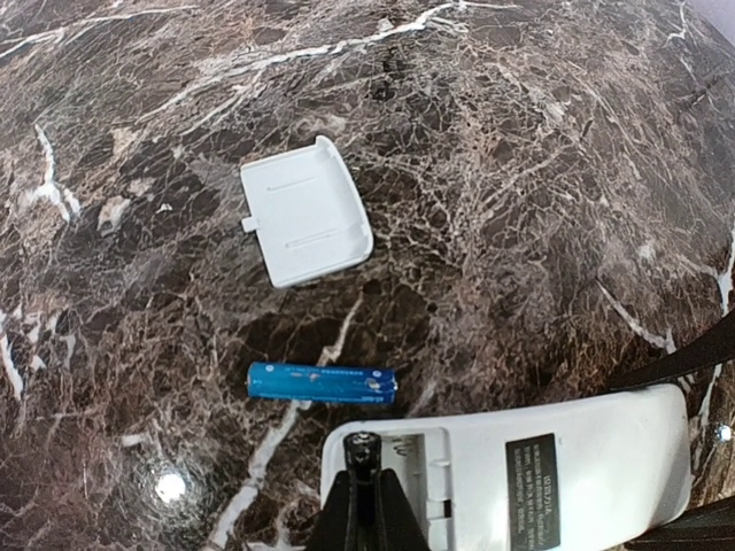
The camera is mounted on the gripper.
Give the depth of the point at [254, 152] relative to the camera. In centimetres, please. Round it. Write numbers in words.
Fourteen centimetres
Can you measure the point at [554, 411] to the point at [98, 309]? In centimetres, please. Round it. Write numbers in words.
Fifteen centimetres
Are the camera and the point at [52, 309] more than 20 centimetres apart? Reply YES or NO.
NO
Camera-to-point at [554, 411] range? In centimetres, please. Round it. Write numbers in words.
Ten centimetres
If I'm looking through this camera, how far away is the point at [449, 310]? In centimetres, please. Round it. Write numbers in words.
Thirteen centimetres
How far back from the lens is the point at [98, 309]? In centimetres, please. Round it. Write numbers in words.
Twelve centimetres
